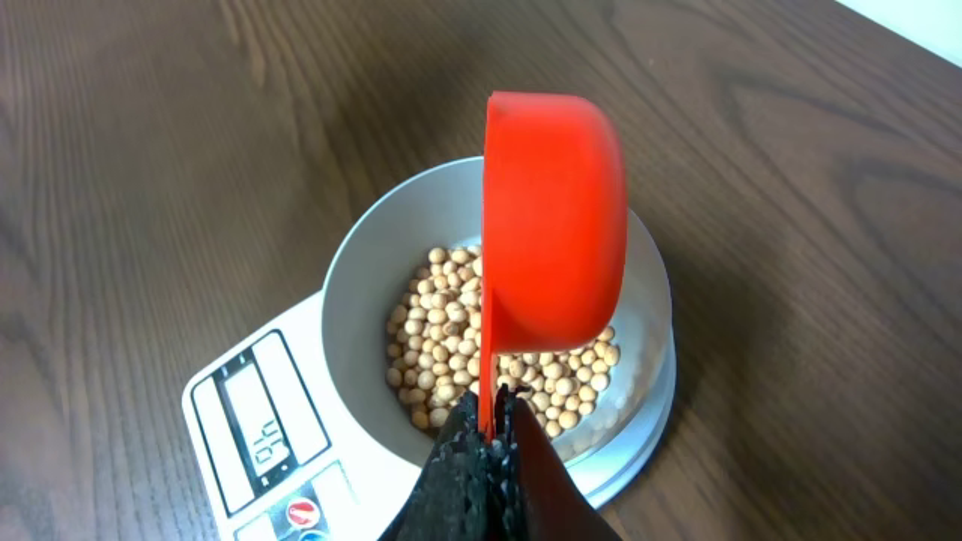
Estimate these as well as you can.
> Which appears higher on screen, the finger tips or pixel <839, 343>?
Pixel <839, 343>.
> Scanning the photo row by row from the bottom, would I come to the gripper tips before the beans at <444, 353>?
Yes.
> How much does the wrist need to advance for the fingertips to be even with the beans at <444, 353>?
Around 9.0 cm.
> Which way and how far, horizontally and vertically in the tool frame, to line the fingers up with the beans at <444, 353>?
Left: 1.3 cm, down: 4.0 cm.
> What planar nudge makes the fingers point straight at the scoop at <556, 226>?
Right: 1.6 cm, up: 3.9 cm.
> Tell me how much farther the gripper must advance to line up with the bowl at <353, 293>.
Around 9.5 cm.
